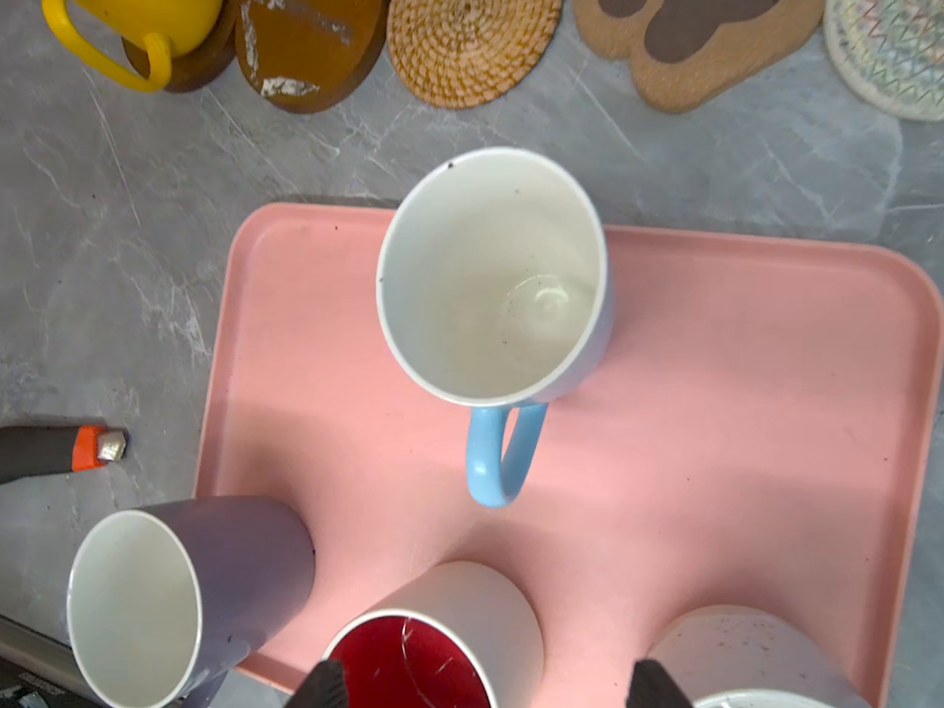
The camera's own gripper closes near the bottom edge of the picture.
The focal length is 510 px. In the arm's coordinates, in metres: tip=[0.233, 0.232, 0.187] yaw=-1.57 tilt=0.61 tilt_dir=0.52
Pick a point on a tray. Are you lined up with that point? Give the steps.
Tray: at (726, 478)
Spot straight below the gripper: (601, 522)
Offset right in the image ≈ 0.059 m
Offset up in the image ≈ 0.022 m
Image right, in the arm's axes = (cos(yaw), sin(yaw)) = (cos(-1.57), sin(-1.57)) = (0.001, -1.000)
Image up, in the arm's axes = (-sin(yaw), cos(yaw)) = (1.000, 0.001)
Move = offset right × image right + offset up × image up = 0.059 × (0.001, -1.000) + 0.022 × (1.000, 0.001) = (0.022, -0.059) m
Target = tip + move = (0.233, 0.232) + (0.022, -0.059) = (0.255, 0.173) m
Distance to move = √(0.022² + (-0.059)²) = 0.063 m
Lined up (within 0.02 m)? 0.063 ≥ 0.02, so no
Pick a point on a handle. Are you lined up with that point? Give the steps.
Handle: at (495, 469)
Spot straight below the gripper: (601, 522)
Offset right in the image ≈ -0.026 m
Offset up in the image ≈ 0.031 m
Image right, in the arm's axes = (cos(yaw), sin(yaw)) = (cos(-1.57), sin(-1.57)) = (0.001, -1.000)
Image up, in the arm's axes = (-sin(yaw), cos(yaw)) = (1.000, 0.001)
Move = offset right × image right + offset up × image up = -0.026 × (0.001, -1.000) + 0.031 × (1.000, 0.001) = (0.031, 0.026) m
Target = tip + move = (0.233, 0.232) + (0.031, 0.026) = (0.264, 0.258) m
Distance to move = √(0.031² + 0.026²) = 0.040 m
Lined up (within 0.02 m)? 0.040 ≥ 0.02, so no
